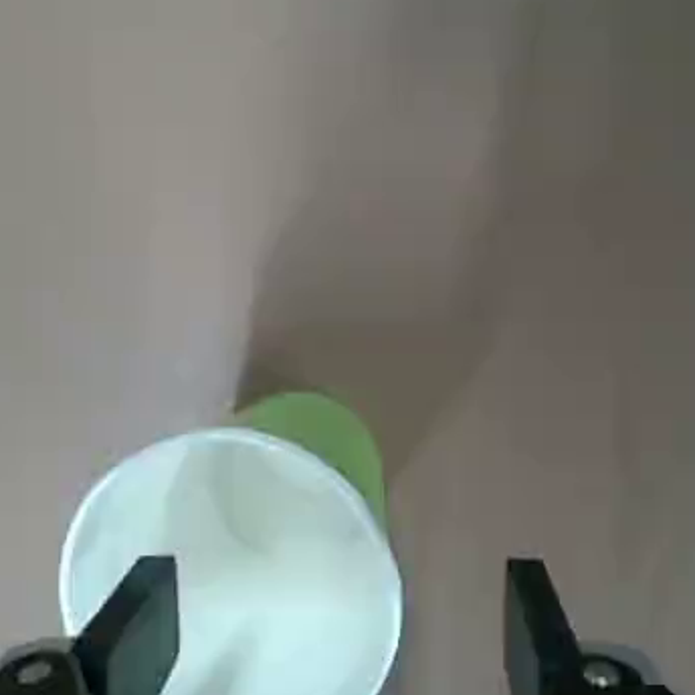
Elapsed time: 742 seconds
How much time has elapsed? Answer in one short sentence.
742 seconds have elapsed.
My hand camera: how far up or down to the yellow-green cup at 239,592 from my aim, in cm? A rough figure will do. Answer in JSON. Count up as positive.
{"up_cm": -3}
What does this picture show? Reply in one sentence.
A cup with a green outside and a white inside sits on a plain surface, with two dark gripper fingers at the bottom of the view.
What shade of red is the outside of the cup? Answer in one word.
Green
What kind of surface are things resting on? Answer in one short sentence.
They are on a plain, greyish-beige surface.
